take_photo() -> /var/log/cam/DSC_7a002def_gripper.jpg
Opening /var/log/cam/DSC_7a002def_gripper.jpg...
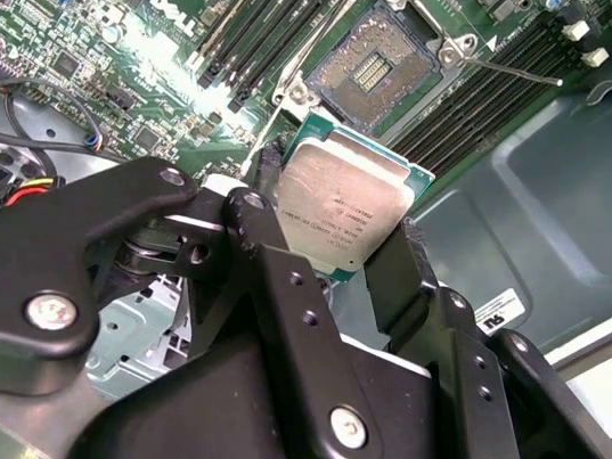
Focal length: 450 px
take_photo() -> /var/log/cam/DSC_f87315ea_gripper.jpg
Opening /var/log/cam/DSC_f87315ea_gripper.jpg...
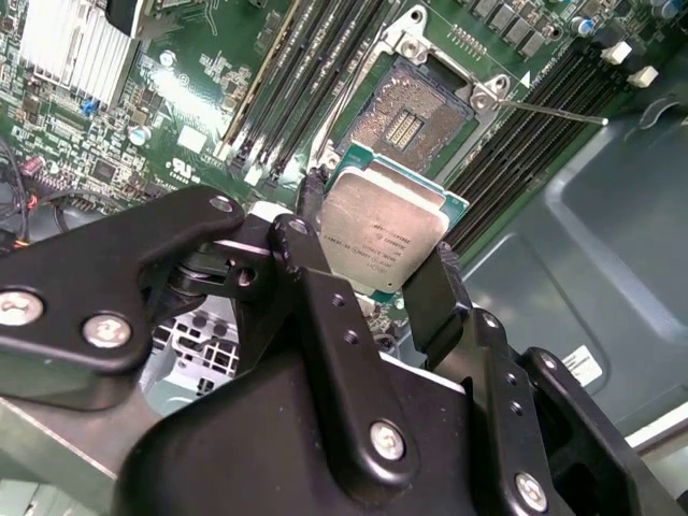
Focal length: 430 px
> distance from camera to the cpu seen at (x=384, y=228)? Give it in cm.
14.5
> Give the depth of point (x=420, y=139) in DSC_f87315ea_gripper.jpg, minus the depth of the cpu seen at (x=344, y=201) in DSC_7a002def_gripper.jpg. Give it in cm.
8.9
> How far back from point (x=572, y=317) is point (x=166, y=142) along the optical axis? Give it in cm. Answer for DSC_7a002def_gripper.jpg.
10.1
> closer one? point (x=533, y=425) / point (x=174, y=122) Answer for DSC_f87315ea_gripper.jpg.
point (x=533, y=425)
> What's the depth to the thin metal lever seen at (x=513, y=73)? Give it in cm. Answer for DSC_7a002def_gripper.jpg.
25.6
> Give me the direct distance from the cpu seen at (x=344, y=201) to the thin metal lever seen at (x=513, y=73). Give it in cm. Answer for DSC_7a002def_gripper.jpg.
17.2
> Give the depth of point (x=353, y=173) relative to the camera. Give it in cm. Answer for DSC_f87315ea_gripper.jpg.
13.5
